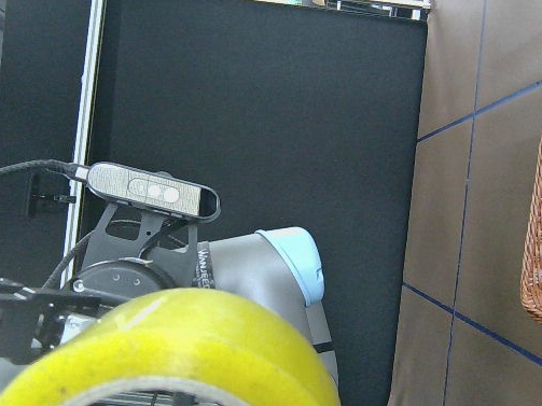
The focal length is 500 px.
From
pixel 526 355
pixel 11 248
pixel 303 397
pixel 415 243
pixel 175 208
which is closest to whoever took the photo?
pixel 303 397

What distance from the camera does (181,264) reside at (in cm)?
37.1

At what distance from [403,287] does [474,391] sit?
532mm

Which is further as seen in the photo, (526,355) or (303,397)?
(526,355)

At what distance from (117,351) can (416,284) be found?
1.218 m

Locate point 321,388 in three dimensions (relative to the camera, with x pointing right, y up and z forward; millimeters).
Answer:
(12, -42, 113)

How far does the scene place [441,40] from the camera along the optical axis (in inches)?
49.90

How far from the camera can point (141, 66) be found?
1.441m

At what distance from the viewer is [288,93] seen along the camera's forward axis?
1.430 metres

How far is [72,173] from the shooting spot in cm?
35.3

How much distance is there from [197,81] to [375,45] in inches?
20.44

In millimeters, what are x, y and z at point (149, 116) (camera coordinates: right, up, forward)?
(-348, 247, 1438)

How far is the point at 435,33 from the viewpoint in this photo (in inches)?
52.40

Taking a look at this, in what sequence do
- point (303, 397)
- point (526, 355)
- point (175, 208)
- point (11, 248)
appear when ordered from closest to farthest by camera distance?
point (303, 397), point (175, 208), point (526, 355), point (11, 248)

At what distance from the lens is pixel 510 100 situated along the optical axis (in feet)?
2.751

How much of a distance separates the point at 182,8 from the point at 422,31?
0.692 meters

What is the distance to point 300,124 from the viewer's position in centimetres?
142.6

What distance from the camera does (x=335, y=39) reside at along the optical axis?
142.9 centimetres

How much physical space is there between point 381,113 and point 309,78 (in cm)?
23.0

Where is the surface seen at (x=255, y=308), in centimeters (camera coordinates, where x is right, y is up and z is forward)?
(-0.4, -2.9, 13.5)

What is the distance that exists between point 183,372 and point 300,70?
54.91 inches

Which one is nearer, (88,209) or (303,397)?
(303,397)

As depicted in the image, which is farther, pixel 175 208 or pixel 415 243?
pixel 415 243
